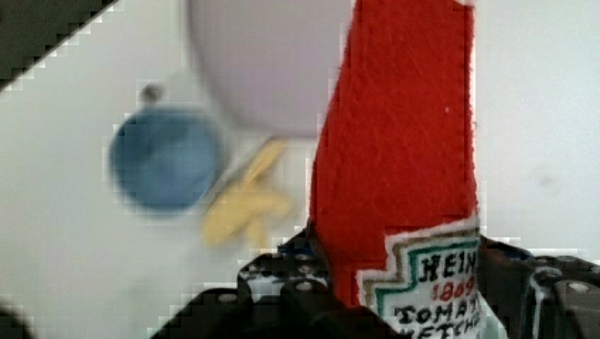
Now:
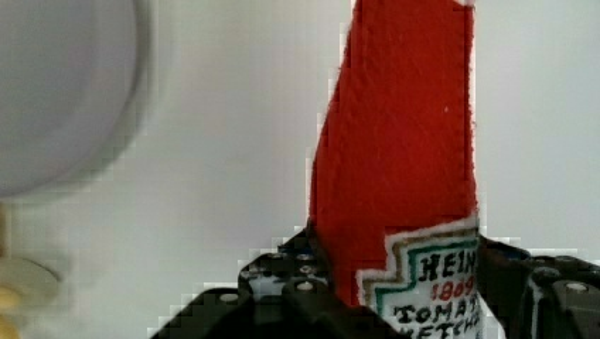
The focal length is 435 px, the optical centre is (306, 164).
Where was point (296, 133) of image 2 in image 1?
[93, 116]
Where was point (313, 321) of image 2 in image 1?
on the gripper
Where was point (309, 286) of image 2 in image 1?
on the gripper
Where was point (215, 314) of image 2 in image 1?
on the gripper
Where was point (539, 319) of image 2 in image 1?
on the gripper
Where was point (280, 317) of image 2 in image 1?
on the gripper
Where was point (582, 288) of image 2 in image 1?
on the gripper
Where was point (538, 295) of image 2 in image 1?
on the gripper
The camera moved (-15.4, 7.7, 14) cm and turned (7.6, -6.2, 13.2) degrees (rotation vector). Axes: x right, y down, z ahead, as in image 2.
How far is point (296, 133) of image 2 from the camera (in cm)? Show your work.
In image 1: (93, 116)
Lens distortion: small
Corrected for the turn = (93, 116) rotated by (-7.6, 6.2, -13.2) degrees = (150, 217)
Parallax in x = 150 - 296 = -146 px
Pixels from centre = 150 - 306 = -156 px
Depth = (focal length * move right - pixels from centre * move ahead) / parallax = (435 * (-15.4) - (-156) * 14) / (-146) = (-6699 - (-2184)) / (-146) = -4515 / (-146) = 30.9 cm
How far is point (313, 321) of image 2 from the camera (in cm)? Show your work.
In image 1: it moves with the camera, so can't triangulate
Depth by eye: about 9.0 cm
